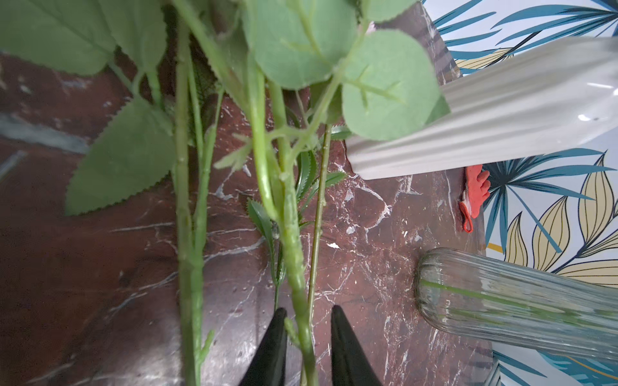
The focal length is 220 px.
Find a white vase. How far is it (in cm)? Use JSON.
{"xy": [535, 105], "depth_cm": 11.7}
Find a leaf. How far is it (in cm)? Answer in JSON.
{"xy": [127, 162], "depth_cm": 9.9}
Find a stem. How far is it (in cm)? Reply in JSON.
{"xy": [183, 215], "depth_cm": 10.7}
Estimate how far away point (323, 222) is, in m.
0.188
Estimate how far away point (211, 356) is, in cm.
12.1
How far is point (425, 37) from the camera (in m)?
0.401
